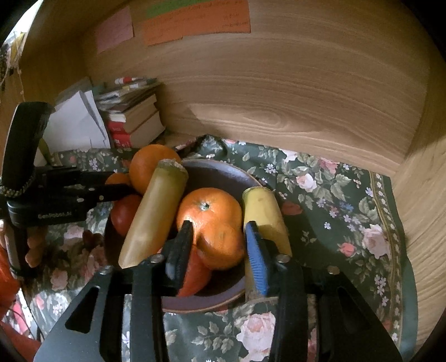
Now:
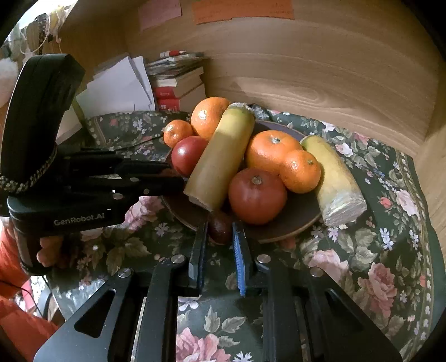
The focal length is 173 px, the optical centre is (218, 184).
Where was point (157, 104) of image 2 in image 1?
[112, 138]
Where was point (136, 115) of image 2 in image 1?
[91, 154]
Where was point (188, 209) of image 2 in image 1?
hidden
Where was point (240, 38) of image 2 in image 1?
[191, 60]
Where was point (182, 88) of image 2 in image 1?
[133, 122]
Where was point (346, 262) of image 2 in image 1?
hidden
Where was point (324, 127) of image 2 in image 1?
[284, 156]
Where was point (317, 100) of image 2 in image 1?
[278, 124]
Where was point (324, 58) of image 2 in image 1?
[285, 76]
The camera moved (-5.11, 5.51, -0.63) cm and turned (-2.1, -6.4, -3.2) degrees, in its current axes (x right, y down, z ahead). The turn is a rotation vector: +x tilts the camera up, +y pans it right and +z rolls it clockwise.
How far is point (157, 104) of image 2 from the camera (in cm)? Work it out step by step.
In image 1: (112, 138)
Lens distortion: too large to triangulate
Depth: about 33.3 cm
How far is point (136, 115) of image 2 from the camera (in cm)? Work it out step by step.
In image 1: (91, 154)
Lens distortion: too large to triangulate
Depth: about 30.0 cm
